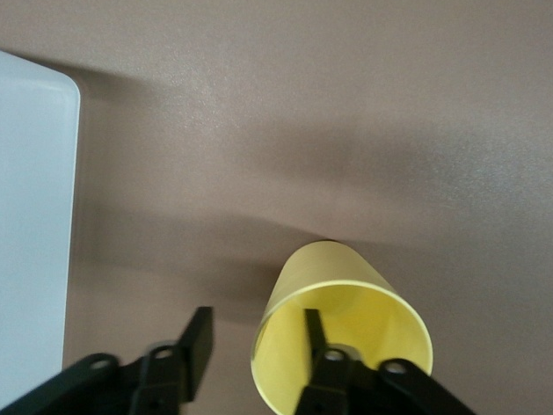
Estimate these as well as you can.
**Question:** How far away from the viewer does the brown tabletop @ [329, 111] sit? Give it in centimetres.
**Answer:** Looks like 20 cm.

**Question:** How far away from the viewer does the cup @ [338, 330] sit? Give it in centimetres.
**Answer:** Looks like 22 cm.

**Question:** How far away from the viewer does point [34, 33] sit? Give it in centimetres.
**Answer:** Looks like 20 cm.

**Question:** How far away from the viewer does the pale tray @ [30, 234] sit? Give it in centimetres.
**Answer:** Looks like 18 cm.

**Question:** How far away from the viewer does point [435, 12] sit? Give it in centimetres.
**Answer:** Looks like 18 cm.

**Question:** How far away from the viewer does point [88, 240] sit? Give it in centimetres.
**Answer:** Looks like 22 cm.

